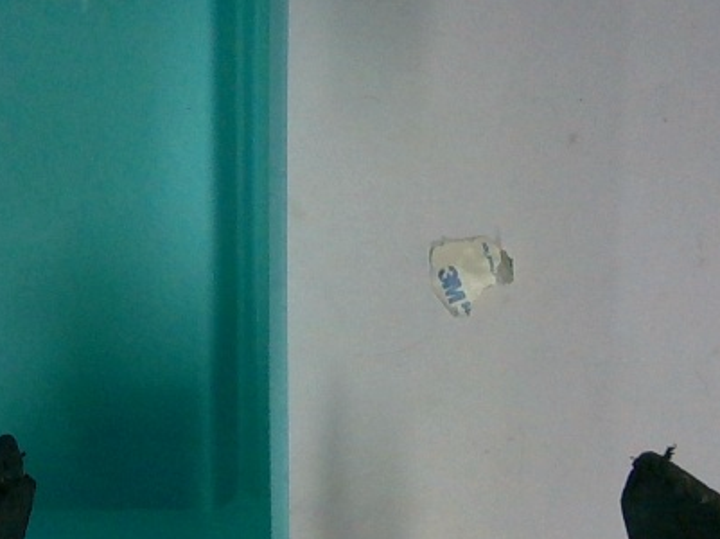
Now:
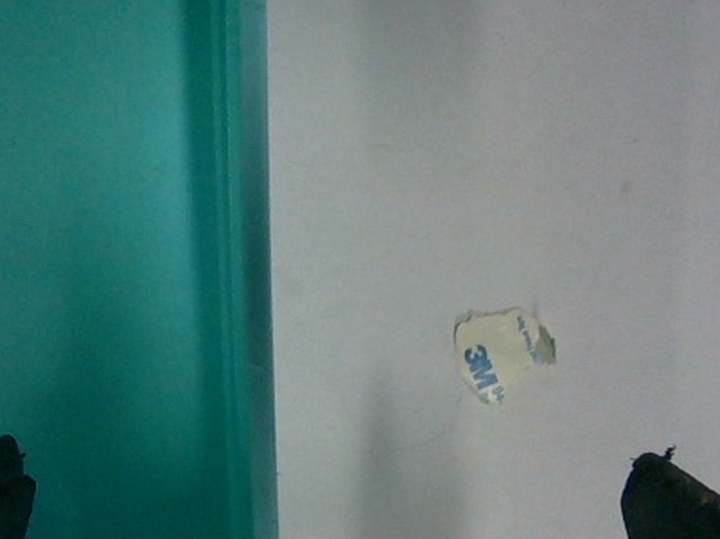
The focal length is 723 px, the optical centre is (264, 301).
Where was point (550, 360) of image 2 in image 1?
[510, 280]
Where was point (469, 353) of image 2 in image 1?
[442, 272]
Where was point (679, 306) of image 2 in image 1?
[618, 239]
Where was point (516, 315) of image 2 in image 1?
[481, 242]
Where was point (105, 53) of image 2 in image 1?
[145, 16]
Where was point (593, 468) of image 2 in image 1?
[547, 375]
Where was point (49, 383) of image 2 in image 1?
[86, 291]
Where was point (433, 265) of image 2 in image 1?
[413, 198]
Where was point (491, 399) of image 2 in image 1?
[460, 312]
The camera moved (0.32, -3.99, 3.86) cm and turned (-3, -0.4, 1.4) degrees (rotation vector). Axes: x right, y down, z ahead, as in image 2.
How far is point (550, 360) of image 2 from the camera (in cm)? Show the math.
Match in image 1: (510, 280)
Lens distortion: small
Corrected for the turn = (510, 280) rotated by (3, 0.4, -1.4) degrees = (515, 236)
Shift in y = 236 - 360 = -124 px
Pixels from centre = 236 - 301 = -65 px
Depth = (focal length * move down - pixels from centre * move ahead) / shift = (723 * (-3.99) - (-65) * 3.86) / (-124) = (-2884.77 - (-250.9)) / (-124) = -2633.87 / (-124) = 21.2 cm
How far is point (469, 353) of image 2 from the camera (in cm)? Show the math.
Match in image 1: (442, 272)
Lens distortion: small
Corrected for the turn = (442, 272) rotated by (3, 0.4, -1.4) degrees = (447, 229)
Shift in y = 229 - 353 = -124 px
Pixels from centre = 229 - 301 = -72 px
Depth = (focal length * move down - pixels from centre * move ahead) / shift = (723 * (-3.99) - (-72) * 3.86) / (-124) = (-2884.77 - (-277.92)) / (-124) = -2606.85 / (-124) = 21.0 cm
